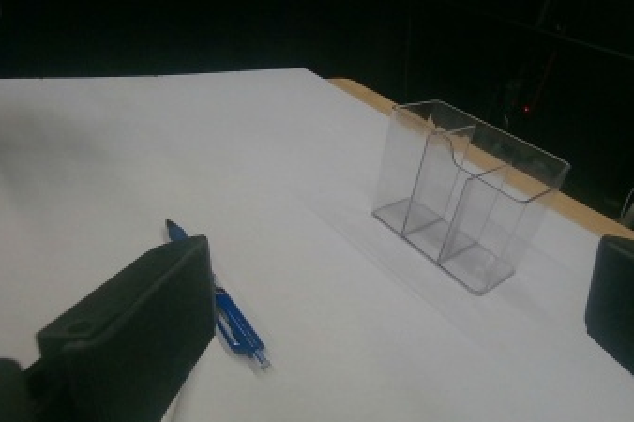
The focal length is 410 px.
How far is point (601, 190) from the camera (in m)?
1.830
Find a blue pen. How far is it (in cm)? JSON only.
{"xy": [239, 332], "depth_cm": 23.9}
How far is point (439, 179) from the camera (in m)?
0.302
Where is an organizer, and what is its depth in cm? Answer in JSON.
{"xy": [467, 182], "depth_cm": 28.3}
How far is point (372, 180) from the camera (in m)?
0.430
